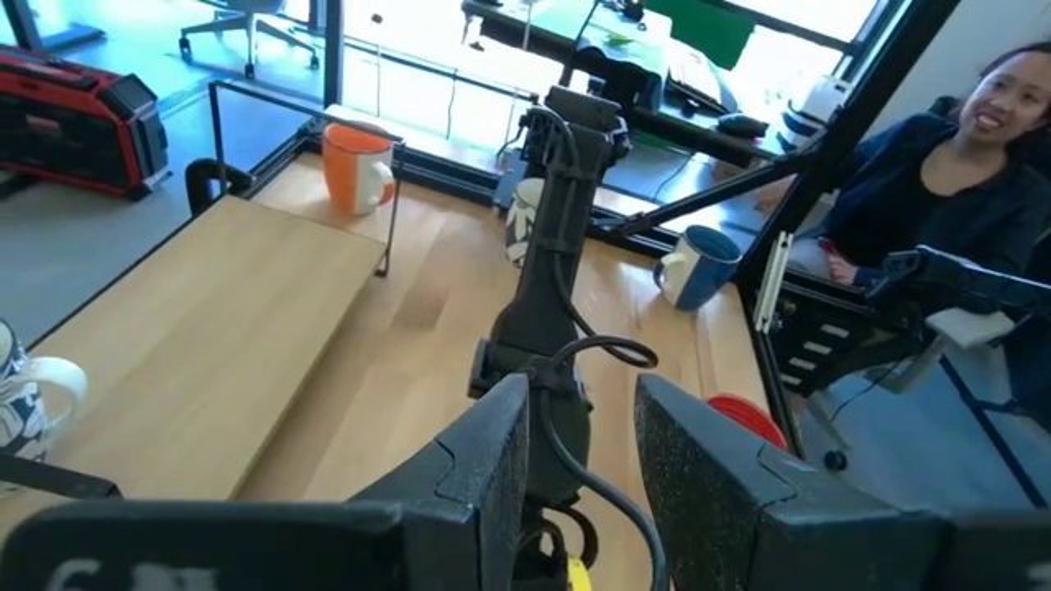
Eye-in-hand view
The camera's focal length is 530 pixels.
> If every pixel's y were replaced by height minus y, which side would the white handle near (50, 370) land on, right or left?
left
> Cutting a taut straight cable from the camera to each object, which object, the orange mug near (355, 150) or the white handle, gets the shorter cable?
the white handle
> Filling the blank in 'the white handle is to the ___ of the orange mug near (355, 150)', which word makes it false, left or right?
right
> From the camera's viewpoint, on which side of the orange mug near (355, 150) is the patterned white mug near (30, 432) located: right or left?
left
